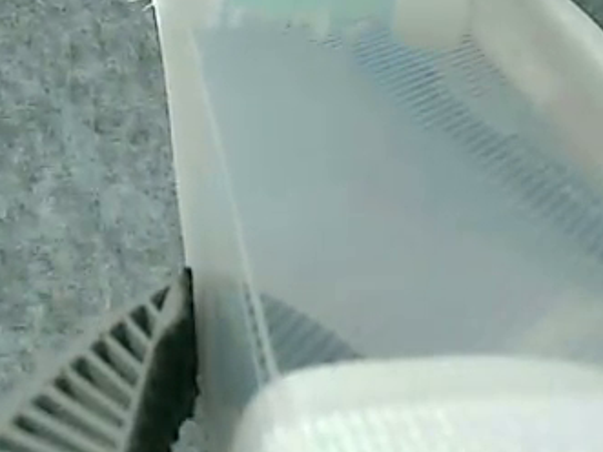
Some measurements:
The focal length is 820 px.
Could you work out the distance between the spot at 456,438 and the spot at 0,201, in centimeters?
Approximately 20.8 centimeters

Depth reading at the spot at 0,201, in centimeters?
Approximately 26.0 centimeters

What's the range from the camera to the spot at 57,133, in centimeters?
Approximately 26.1 centimeters

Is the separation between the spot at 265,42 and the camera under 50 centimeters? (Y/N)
Y

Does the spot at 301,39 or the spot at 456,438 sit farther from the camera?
The spot at 301,39

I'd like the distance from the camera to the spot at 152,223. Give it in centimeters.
Approximately 26.7 centimeters

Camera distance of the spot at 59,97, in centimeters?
Approximately 26.1 centimeters

